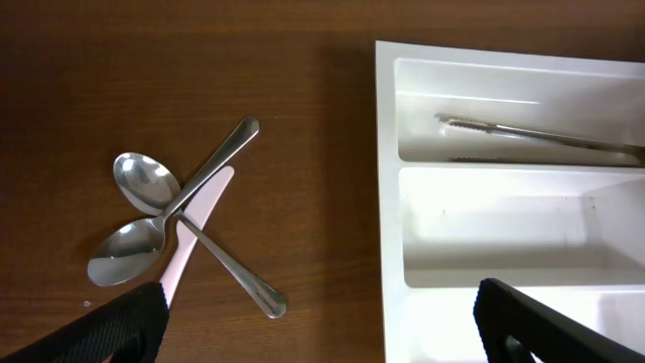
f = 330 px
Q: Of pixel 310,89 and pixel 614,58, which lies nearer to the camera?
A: pixel 310,89
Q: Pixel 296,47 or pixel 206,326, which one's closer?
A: pixel 206,326
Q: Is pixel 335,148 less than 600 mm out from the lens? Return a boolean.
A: true
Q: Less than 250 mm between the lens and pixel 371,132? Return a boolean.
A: false
